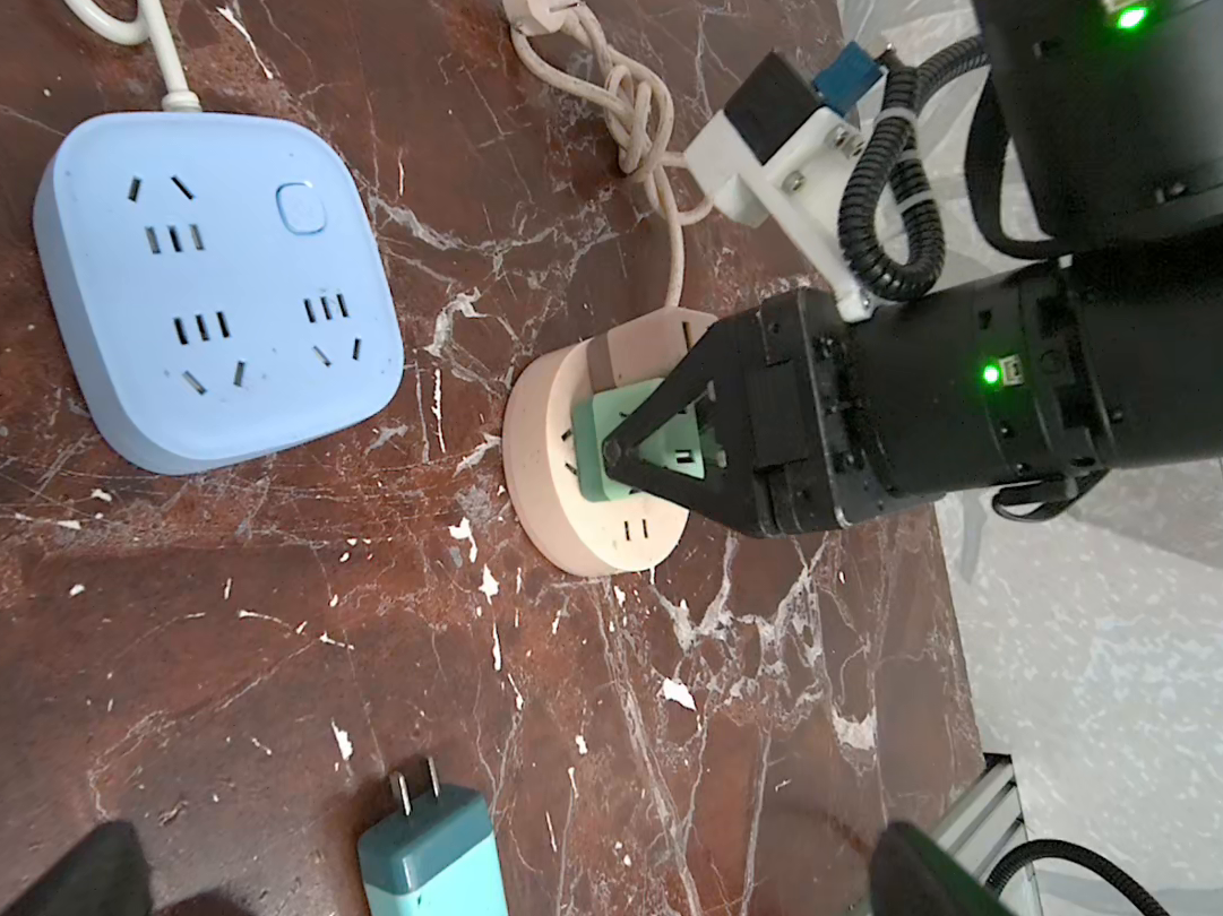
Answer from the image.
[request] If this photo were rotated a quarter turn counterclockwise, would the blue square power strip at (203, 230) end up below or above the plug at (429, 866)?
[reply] below
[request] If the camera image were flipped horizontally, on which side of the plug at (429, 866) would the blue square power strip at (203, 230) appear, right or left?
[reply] right
